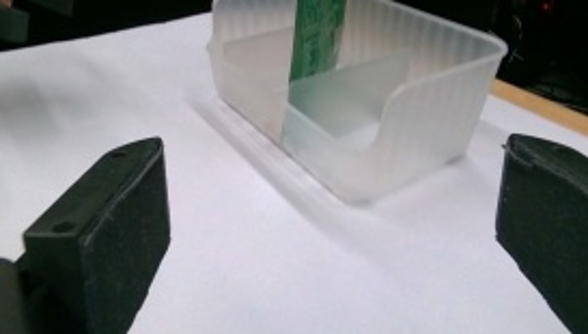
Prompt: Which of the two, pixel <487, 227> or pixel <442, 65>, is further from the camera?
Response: pixel <442, 65>

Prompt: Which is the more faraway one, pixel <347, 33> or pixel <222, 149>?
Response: pixel <347, 33>

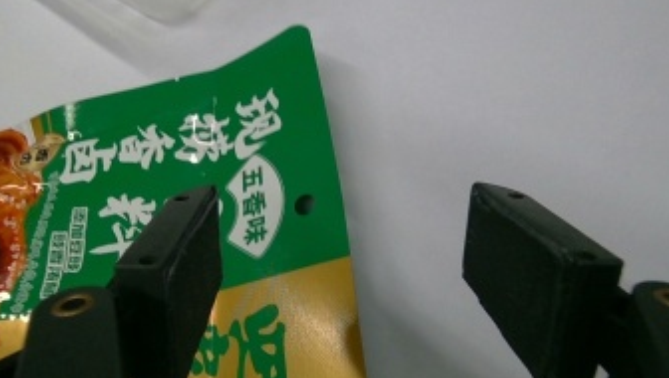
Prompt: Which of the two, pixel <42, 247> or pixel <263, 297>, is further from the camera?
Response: pixel <42, 247>

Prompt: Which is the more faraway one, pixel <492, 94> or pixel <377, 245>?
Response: pixel <492, 94>

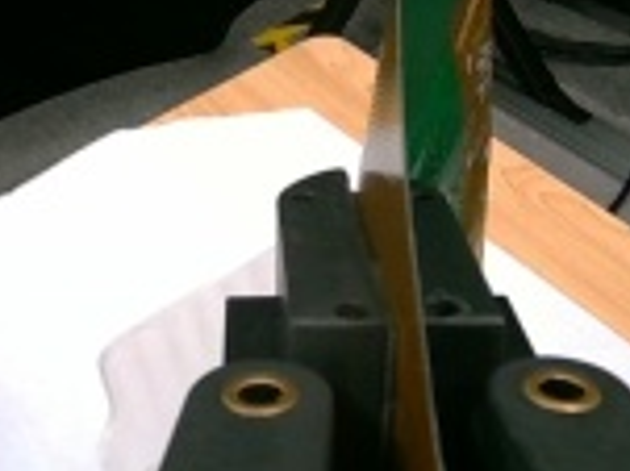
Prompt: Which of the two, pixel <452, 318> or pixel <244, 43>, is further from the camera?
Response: pixel <244, 43>

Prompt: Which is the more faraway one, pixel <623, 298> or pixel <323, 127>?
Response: pixel <323, 127>

